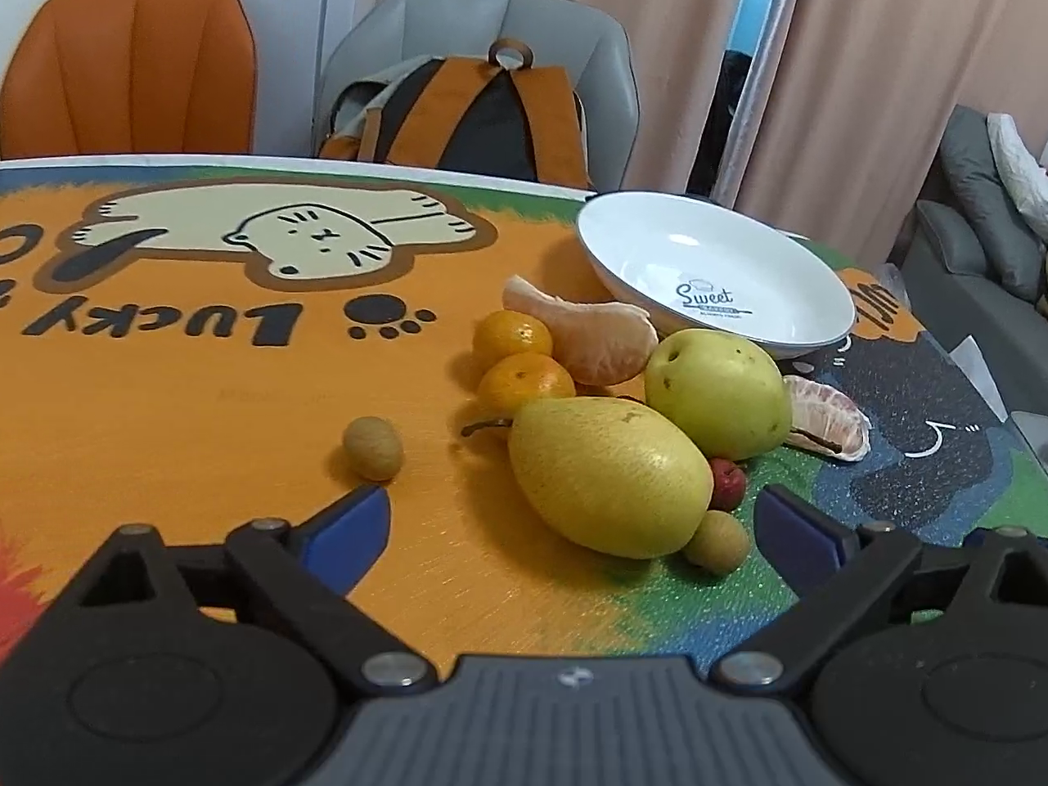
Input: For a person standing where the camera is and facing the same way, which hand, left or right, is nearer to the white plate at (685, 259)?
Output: right
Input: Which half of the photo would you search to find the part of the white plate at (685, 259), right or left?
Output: right
